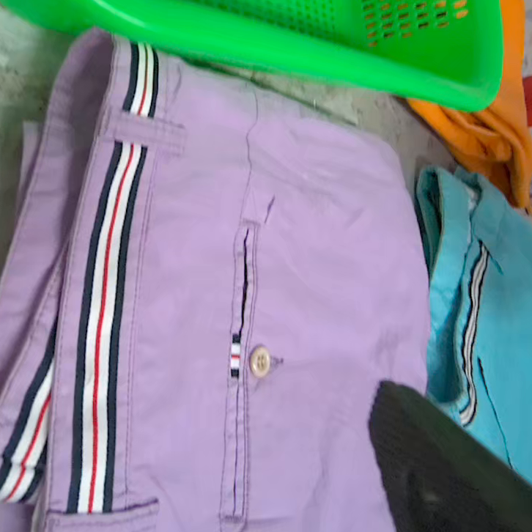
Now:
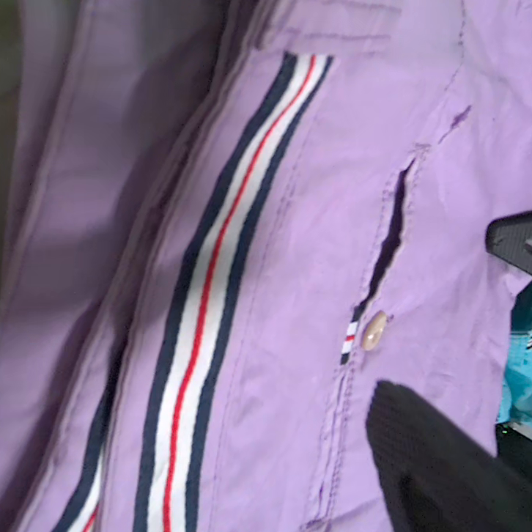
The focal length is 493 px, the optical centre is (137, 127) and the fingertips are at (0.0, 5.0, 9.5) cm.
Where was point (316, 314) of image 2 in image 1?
[195, 318]
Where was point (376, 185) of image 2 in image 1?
[221, 240]
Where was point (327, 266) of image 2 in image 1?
[196, 285]
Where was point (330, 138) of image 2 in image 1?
[164, 194]
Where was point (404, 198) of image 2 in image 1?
[248, 255]
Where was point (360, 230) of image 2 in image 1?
[219, 270]
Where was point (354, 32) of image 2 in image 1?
[152, 137]
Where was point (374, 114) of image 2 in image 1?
[192, 187]
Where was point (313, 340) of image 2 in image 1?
[197, 335]
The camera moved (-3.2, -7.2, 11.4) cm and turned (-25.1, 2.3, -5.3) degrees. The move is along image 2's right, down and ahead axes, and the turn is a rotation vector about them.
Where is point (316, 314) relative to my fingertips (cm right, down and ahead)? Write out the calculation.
In image 1: (195, 318)
Lens distortion: small
Corrected for the turn = (195, 318) rotated by (25.1, -2.3, 5.3) degrees = (165, 96)
Parallax in y = 96 - 314 = -218 px
Pixels from centre = 96 - 127 = -31 px
Depth = (focal length × move down - pixels from centre × move ahead) / parallax = (493 × (-7.2) - (-31) × 11.4) / (-218) = (-3549.6 - (-353.4)) / (-218) = -3196.2 / (-218) = 14.7 cm
Right of the camera ≈ 5.3 cm
Down from the camera ≈ 5.2 cm
Offset = (right, down, depth) - fingertips = (5.3, 5.2, 14.7) - (0.0, 5.0, 9.5) = (5.3, 0.2, 5.2) cm
Is that point where the fingertips would close? no
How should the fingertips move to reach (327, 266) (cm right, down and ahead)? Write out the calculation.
In image 1: (196, 285)
Lens distortion: small
Corrected for the turn = (196, 285) rotated by (25.1, -2.3, 5.3) degrees = (169, 67)
Parallax in y = 67 - 266 = -199 px
Pixels from centre = 67 - 127 = -60 px
Depth = (focal length × move down - pixels from centre × move ahead) / parallax = (493 × (-7.2) - (-60) × 11.4) / (-199) = (-3549.6 - (-684)) / (-199) = -2865.6 / (-199) = 14.4 cm
Right of the camera ≈ 5.6 cm
Down from the camera ≈ 3.8 cm
Offset = (right, down, depth) - fingertips = (5.6, 3.8, 14.4) - (0.0, 5.0, 9.5) = (5.6, -1.2, 4.9) cm
Is that point where the fingertips would close? no
